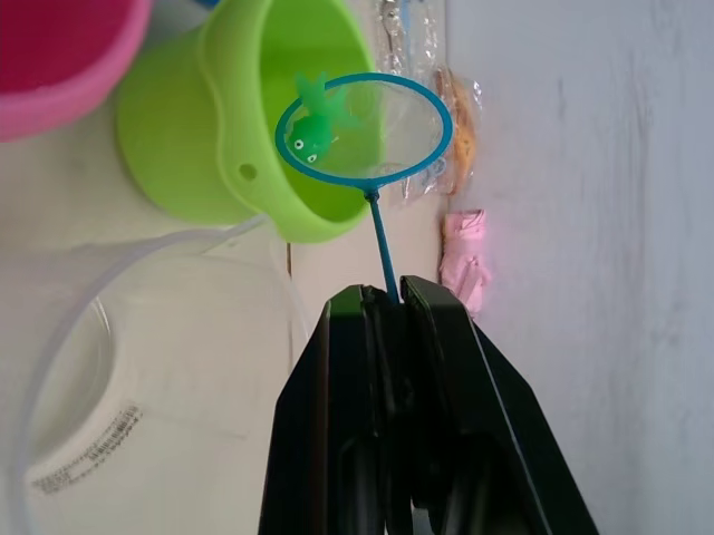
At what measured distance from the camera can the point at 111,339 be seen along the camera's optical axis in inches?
7.96

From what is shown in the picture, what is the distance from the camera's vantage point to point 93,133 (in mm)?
193

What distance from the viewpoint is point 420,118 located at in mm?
192

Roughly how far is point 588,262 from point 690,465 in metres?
0.297

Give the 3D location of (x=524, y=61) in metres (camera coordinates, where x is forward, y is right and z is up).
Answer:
(0.613, 0.237, 0.287)

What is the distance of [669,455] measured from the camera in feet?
1.913

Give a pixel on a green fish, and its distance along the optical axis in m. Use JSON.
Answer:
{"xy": [314, 128], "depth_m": 0.185}

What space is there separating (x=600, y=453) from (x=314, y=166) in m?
0.651

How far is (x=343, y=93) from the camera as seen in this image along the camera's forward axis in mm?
193

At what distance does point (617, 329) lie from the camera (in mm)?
599

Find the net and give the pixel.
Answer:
[364,133]

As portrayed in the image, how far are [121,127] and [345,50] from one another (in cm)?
11.6

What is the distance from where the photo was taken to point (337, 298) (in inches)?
3.30

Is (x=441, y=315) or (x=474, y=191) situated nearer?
(x=441, y=315)

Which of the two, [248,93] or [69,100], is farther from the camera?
[248,93]

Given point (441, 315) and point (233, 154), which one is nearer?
point (441, 315)

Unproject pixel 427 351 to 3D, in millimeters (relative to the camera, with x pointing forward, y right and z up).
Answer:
(66, 11, -13)

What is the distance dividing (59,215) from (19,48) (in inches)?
2.78

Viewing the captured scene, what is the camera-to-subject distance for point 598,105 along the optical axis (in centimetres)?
57.9
